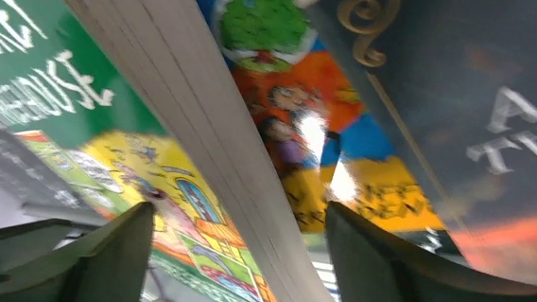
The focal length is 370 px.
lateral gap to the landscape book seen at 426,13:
right 4.0 centimetres
